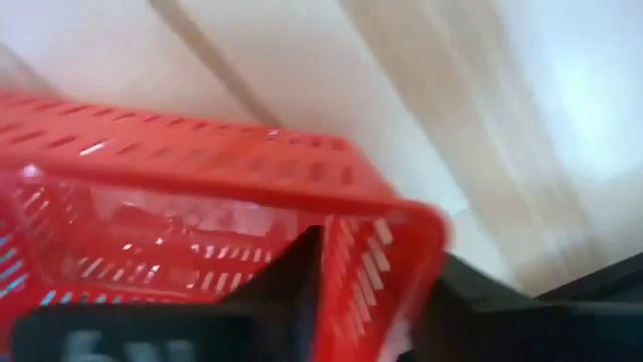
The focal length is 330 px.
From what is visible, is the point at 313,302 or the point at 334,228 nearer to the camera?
the point at 313,302

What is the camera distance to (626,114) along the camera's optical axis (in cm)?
11.4

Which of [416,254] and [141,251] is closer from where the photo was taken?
[416,254]

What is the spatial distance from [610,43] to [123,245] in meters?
0.190

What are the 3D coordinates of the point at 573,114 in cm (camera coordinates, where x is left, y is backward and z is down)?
(-8.7, -11.4, -2.4)

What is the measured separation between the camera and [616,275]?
0.494ft

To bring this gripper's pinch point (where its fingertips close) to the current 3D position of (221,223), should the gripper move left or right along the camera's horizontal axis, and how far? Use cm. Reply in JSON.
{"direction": "left", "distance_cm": 5.3}

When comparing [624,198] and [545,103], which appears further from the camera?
[624,198]

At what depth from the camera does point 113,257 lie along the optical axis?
0.446 ft

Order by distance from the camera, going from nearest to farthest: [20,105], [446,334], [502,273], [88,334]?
[88,334] < [446,334] < [20,105] < [502,273]

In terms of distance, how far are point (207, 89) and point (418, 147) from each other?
77mm

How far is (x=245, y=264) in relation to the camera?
138 millimetres

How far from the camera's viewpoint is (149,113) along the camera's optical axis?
0.111 meters

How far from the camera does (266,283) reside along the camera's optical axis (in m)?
0.064

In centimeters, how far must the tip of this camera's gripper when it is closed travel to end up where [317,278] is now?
3.5

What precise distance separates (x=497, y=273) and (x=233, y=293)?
14.1 centimetres

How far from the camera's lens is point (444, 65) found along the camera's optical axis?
4.13 inches

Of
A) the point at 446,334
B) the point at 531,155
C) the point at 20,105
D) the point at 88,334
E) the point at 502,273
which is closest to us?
the point at 88,334

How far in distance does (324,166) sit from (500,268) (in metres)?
0.119

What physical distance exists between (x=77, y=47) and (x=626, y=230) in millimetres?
226

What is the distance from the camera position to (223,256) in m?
0.137

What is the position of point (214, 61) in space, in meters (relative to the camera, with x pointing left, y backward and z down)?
(0.036, -0.104, -0.039)

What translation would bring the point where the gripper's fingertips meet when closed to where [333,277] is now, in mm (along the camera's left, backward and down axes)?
(9, -10, 16)

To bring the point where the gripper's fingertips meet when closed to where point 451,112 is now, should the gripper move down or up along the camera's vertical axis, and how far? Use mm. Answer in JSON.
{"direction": "up", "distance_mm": 43}

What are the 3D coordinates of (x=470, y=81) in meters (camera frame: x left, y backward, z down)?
(-0.048, -0.108, -0.033)

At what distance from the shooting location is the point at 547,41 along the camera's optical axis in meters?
0.101

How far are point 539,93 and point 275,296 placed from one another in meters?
0.108
